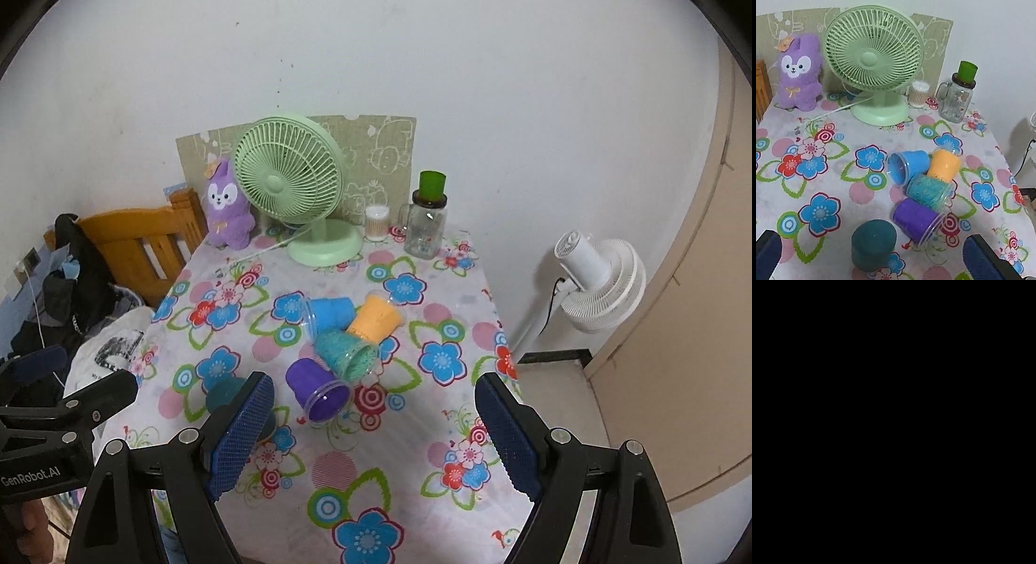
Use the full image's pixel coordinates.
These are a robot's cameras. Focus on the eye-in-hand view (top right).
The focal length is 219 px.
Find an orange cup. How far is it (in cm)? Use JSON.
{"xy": [944, 165], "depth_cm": 44.2}
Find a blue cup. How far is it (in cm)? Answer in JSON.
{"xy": [908, 165], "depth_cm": 42.5}
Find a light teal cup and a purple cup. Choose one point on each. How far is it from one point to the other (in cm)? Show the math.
Light teal cup: at (928, 189), depth ≈ 40.4 cm
Purple cup: at (915, 221), depth ≈ 35.9 cm
Difference in the image plane ≈ 6.0 cm
Depth difference = 40.4 - 35.9 = 4.5 cm
Distance = sqrt(difference in the image plane^2 + depth difference^2) = sqrt(6.0^2 + 4.5^2) = 7.5 cm
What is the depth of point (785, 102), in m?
0.598
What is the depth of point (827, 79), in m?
0.661
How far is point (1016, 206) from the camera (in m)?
0.451
